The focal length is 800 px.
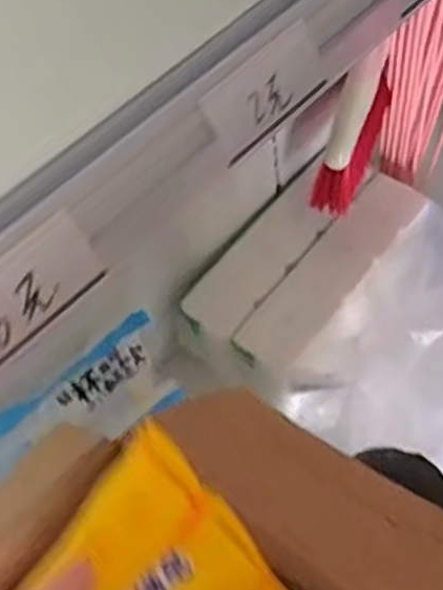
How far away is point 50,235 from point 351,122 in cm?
74.2

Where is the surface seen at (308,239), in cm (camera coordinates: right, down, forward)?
(11.7, -7.5, 107.3)

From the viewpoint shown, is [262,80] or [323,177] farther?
[323,177]

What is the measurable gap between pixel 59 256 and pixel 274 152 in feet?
2.734

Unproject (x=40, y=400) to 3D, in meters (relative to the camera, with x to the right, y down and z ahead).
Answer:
(-0.195, 0.112, 0.904)

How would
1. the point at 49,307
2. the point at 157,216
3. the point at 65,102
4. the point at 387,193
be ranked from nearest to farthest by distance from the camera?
the point at 49,307
the point at 65,102
the point at 157,216
the point at 387,193

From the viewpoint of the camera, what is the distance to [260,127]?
362mm

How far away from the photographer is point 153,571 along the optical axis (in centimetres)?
25.3

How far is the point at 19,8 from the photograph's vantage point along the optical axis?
0.522 m

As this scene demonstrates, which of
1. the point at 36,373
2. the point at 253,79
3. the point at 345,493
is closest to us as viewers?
the point at 253,79

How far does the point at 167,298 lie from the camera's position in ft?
3.456

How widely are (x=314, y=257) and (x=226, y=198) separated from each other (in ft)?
0.504

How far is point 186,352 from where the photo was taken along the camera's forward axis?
1121mm

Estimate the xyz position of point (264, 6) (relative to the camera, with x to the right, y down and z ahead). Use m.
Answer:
(0.018, -0.125, 0.336)

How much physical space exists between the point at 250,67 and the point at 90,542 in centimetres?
20.7

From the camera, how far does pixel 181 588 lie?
256mm

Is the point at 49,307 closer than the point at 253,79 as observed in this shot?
Yes

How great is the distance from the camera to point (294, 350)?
103.3 centimetres

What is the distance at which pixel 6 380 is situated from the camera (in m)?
0.891

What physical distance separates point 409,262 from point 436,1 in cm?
35.4

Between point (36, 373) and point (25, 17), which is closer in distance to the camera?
point (25, 17)

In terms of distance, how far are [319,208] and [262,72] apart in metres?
0.706

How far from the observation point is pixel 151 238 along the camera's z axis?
3.351ft
